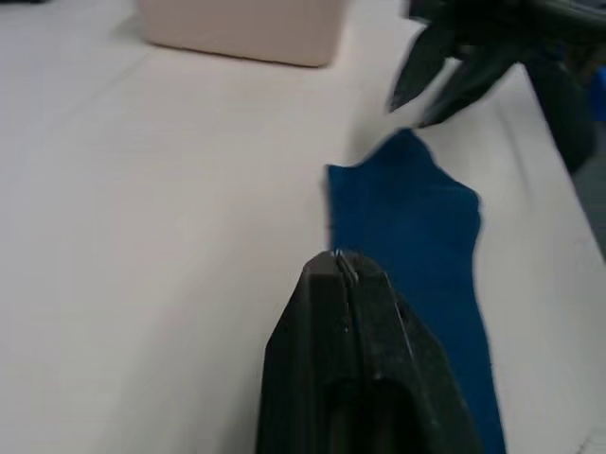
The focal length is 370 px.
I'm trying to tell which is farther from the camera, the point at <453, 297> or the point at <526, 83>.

Checking the point at <453, 297> against the point at <526, 83>, the farther from the camera turns out to be the point at <526, 83>.

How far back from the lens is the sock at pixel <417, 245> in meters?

Measured from the camera, the sock at pixel <417, 245> is 0.212m away.

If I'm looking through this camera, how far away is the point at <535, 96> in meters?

The depth at the point at <535, 96> is 0.376m.

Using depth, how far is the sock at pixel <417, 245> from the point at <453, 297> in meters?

Measured in 3D, the distance from the sock at pixel <417, 245> to the point at <453, 297> is 0.035m.

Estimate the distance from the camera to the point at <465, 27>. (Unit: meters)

The distance between the camera and the point at <465, 27> comes out to 0.195m.

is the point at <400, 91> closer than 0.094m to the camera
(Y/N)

N

